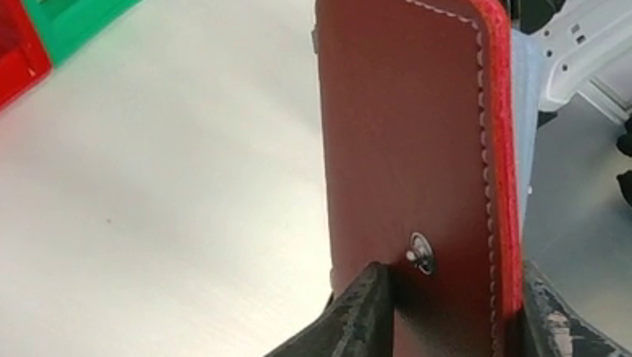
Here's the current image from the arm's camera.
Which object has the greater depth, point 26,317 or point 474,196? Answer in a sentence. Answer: That would be point 26,317.
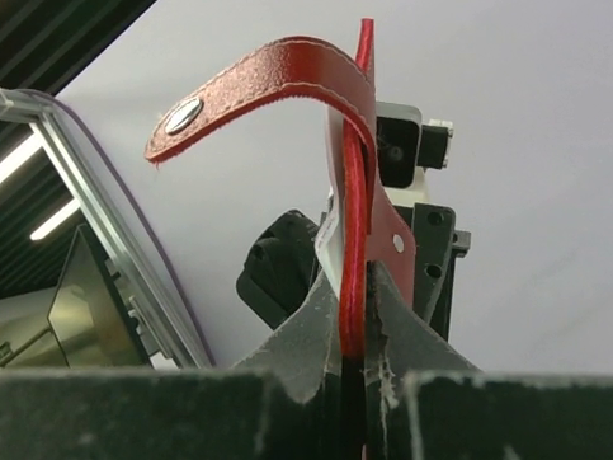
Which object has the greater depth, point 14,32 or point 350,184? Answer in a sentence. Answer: That would be point 14,32.
